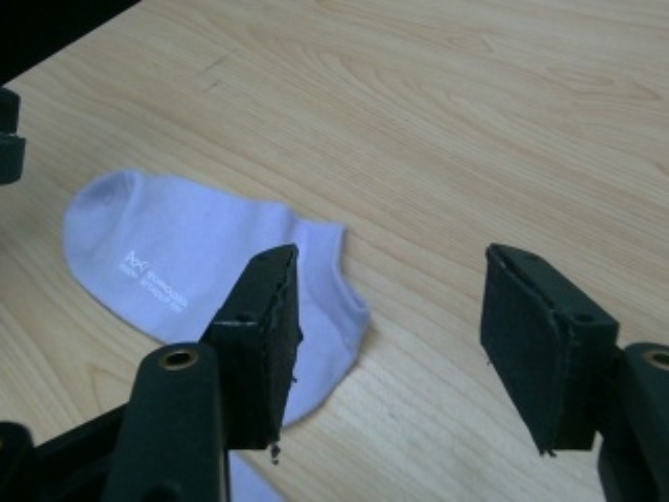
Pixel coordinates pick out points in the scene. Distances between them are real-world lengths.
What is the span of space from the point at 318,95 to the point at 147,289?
0.154 m

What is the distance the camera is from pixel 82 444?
0.064 metres

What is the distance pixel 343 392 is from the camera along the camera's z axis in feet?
0.570

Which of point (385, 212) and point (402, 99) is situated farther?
point (402, 99)

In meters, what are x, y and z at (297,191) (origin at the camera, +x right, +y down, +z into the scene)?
(-0.019, -0.031, 0.238)

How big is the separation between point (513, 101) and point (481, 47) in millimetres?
56

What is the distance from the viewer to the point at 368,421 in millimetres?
166

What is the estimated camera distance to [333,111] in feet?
0.886

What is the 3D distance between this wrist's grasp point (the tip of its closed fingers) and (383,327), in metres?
0.078

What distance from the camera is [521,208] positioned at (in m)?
0.206

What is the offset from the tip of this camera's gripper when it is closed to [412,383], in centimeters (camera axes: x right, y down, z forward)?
(1.6, 4.2, 5.9)

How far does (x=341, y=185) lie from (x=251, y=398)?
17.1 centimetres

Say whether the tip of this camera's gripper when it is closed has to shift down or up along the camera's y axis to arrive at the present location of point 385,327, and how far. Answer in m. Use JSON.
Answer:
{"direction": "down", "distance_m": 0.023}

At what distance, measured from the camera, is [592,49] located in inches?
10.26

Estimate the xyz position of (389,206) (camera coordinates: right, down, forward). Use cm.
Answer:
(2.7, -2.2, 22.1)

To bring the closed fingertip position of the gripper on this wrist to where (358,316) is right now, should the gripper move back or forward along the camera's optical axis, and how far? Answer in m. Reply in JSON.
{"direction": "forward", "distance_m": 0.068}

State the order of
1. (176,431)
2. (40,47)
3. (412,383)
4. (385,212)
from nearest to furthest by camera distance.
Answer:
(176,431) < (412,383) < (385,212) < (40,47)

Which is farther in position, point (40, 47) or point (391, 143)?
point (40, 47)

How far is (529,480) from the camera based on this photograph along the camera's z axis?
145 mm

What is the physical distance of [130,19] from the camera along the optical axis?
0.386 metres

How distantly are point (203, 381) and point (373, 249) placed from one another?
15.0 centimetres

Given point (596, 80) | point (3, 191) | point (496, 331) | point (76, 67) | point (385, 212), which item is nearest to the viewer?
point (496, 331)

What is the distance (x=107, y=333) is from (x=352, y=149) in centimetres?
15.2

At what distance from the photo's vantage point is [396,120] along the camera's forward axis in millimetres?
255

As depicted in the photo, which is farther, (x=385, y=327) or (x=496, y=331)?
(x=385, y=327)

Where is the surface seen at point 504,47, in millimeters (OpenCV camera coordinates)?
(106, -126, 276)

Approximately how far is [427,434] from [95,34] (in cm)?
40.4
